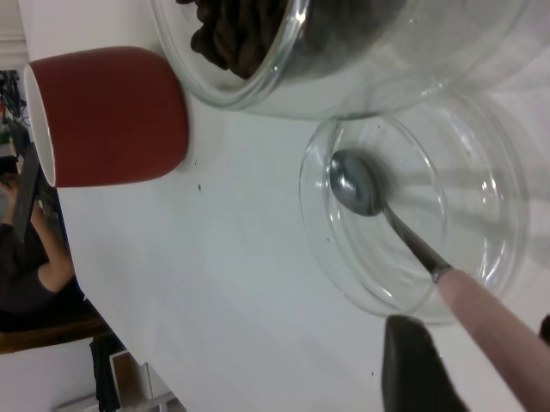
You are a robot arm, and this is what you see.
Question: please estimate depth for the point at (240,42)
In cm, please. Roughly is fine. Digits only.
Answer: 13

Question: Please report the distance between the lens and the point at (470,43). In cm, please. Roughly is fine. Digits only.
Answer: 16

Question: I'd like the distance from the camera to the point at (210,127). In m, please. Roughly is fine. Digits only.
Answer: 0.33

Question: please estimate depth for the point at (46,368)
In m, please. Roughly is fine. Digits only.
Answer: 3.04

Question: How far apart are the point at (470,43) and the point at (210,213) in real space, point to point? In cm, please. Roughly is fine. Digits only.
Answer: 23

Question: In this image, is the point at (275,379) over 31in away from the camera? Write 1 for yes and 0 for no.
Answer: 0

